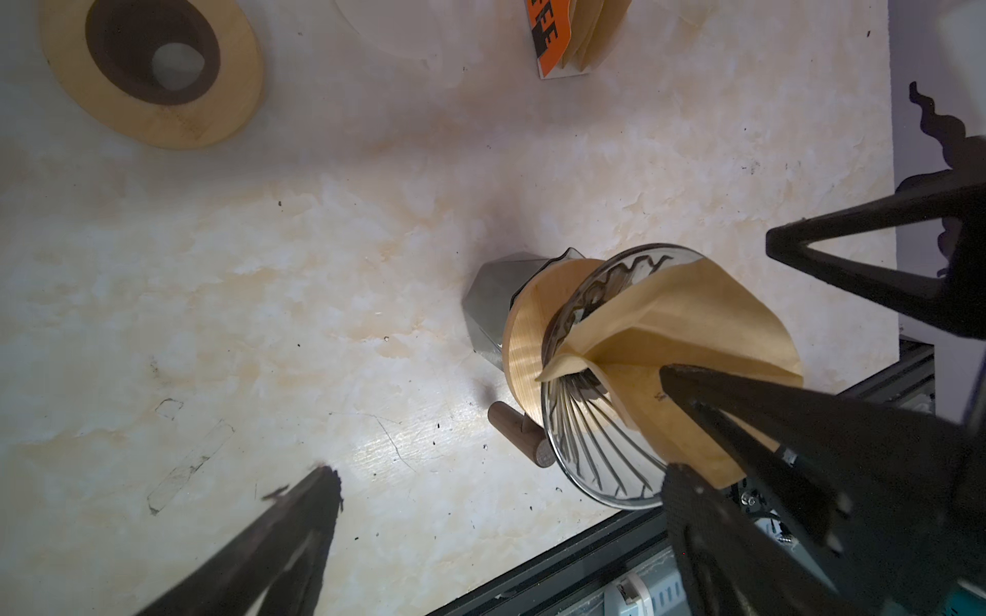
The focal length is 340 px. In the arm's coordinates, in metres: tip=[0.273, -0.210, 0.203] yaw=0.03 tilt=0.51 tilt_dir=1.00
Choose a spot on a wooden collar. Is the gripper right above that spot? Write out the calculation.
Wooden collar: at (519, 342)
Spot straight below the gripper: (422, 349)
Offset right in the image ≈ 0.043 m
Offset up in the image ≈ 0.021 m
Image right, in the arm's axes = (cos(yaw), sin(yaw)) = (cos(0.03), sin(0.03)) = (1.000, 0.030)
Image up, in the arm's axes = (-sin(yaw), cos(yaw)) = (-0.030, 1.000)
Move = offset right * image right + offset up * image up = 0.043 * (1.000, 0.030) + 0.021 * (-0.030, 1.000) = (0.042, 0.022) m
Goal = tip + move = (0.273, -0.210) + (0.042, 0.022) = (0.315, -0.188) m
Length of the move = sqrt(0.042^2 + 0.022^2) = 0.047 m
Lined up (within 0.02 m)? 0.047 >= 0.02, so no
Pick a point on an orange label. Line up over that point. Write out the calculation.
Orange label: at (566, 37)
Spot straight below the gripper: (422, 349)
Offset right in the image ≈ 0.104 m
Offset up in the image ≈ 0.223 m
Image right, in the arm's axes = (cos(yaw), sin(yaw)) = (cos(0.03), sin(0.03)) = (1.000, 0.030)
Image up, in the arm's axes = (-sin(yaw), cos(yaw)) = (-0.030, 1.000)
Move = offset right * image right + offset up * image up = 0.104 * (1.000, 0.030) + 0.223 * (-0.030, 1.000) = (0.097, 0.226) m
Goal = tip + move = (0.273, -0.210) + (0.097, 0.226) = (0.370, 0.016) m
Length of the move = sqrt(0.097^2 + 0.226^2) = 0.246 m
Lined up to begin with (within 0.02 m)? 0.246 >= 0.02, so no
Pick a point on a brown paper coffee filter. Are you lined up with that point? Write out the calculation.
Brown paper coffee filter: at (689, 314)
Spot straight below the gripper: (422, 349)
Offset right in the image ≈ 0.091 m
Offset up in the image ≈ 0.040 m
Image right, in the arm's axes = (cos(yaw), sin(yaw)) = (cos(0.03), sin(0.03)) = (1.000, 0.030)
Image up, in the arm's axes = (-sin(yaw), cos(yaw)) = (-0.030, 1.000)
Move = offset right * image right + offset up * image up = 0.091 * (1.000, 0.030) + 0.040 * (-0.030, 1.000) = (0.090, 0.043) m
Goal = tip + move = (0.273, -0.210) + (0.090, 0.043) = (0.363, -0.167) m
Length of the move = sqrt(0.090^2 + 0.043^2) = 0.100 m
Lined up (within 0.02 m)? 0.100 >= 0.02, so no
